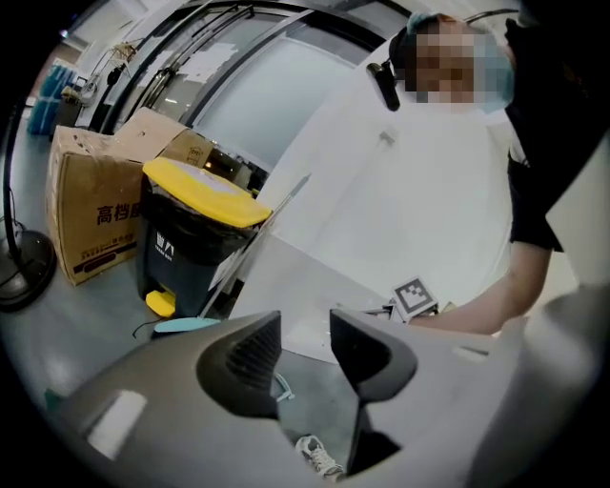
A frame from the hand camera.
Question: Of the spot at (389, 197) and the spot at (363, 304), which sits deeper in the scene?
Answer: The spot at (389, 197).

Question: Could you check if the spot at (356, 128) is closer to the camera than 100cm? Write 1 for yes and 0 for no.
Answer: 1

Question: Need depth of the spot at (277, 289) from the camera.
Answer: 54.5cm.

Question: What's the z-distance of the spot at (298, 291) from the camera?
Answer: 55.6cm.

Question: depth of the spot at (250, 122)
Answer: 81.9cm.

